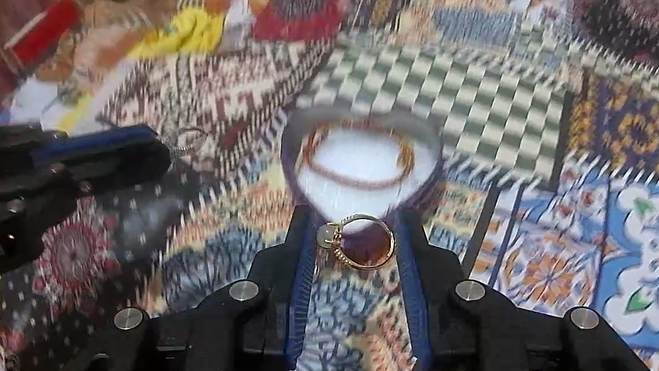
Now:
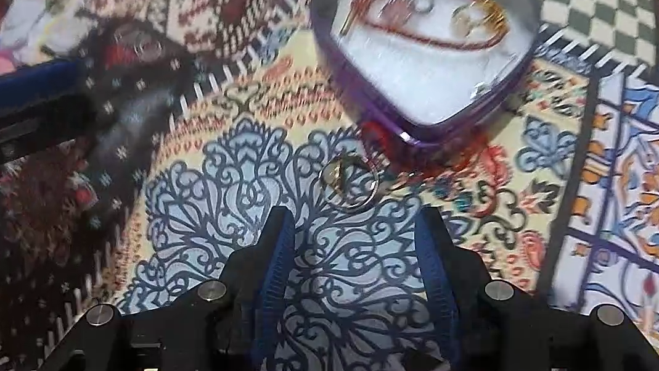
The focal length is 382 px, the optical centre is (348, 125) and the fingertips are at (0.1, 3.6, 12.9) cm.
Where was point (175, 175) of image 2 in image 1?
[185, 255]
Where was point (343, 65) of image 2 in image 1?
[298, 191]
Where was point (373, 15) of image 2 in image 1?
[322, 155]
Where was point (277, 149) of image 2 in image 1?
[254, 245]
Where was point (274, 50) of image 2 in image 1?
[256, 175]
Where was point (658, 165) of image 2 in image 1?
[542, 256]
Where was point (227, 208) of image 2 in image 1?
[220, 280]
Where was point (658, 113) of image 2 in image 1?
[547, 215]
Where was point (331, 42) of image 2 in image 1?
[293, 172]
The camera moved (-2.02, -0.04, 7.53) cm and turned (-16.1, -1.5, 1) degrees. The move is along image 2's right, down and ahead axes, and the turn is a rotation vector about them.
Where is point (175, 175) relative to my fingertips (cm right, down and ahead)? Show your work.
In image 1: (185, 255)
Lens distortion: too large to triangulate
Estimated depth ~ 14.4 cm
Right of the camera ~ -7.1 cm
Down from the camera ~ 2.0 cm
Offset = (right, down, depth) - fingertips = (-7.1, 2.0, 14.4) - (0.1, 3.6, 12.9) = (-7.2, -1.6, 1.5) cm
Between the fingers? no
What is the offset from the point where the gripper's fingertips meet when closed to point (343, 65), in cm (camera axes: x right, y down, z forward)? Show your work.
In image 1: (298, 191)
Lens distortion: small
With the camera's turn undone = (298, 191) rotated by (16.1, 1.5, -1) degrees = (309, 84)
Disparity in x = 309 - 343 = -34 px
Pixels from centre = 309 - 348 = -39 px
Depth = (focal length * move right - pixels from centre * move ahead) / disparity = (382 * (-2.02) - (-39) * 7.53) / (-34) = (-771.64 - (-293.67)) / (-34) = -477.97 / (-34) = 14.1 cm
Right of the camera = (x - centre x) * depth / focal length = (343 - 348) * 14.1 / 382 = -0.2 cm
Down from the camera = (y - centre y) * depth / focal length = (65 - 125) * 14.1 / 382 = -2.2 cm
Offset = (right, down, depth) - fingertips = (-0.2, -2.2, 14.1) - (0.1, 3.6, 12.9) = (-0.3, -5.8, 1.2) cm
Between the fingers? no
